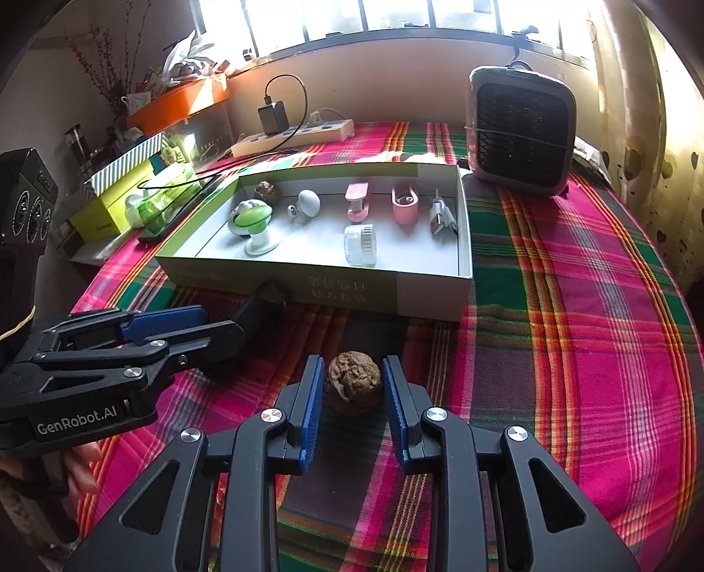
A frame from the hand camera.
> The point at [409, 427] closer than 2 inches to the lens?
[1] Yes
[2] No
[2]
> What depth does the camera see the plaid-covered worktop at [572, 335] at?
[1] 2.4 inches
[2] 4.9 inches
[2]
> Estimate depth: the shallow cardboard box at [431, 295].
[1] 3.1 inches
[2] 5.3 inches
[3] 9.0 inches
[2]
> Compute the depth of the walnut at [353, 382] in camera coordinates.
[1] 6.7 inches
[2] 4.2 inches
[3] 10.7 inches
[2]
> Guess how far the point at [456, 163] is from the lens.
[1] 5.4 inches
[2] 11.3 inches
[2]
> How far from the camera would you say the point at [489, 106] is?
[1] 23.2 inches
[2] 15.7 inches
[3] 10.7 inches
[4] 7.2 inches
[4]
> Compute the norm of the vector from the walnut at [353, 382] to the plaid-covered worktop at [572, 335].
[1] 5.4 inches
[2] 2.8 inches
[1]
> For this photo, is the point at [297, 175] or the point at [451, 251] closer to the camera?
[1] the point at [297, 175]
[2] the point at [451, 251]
[2]
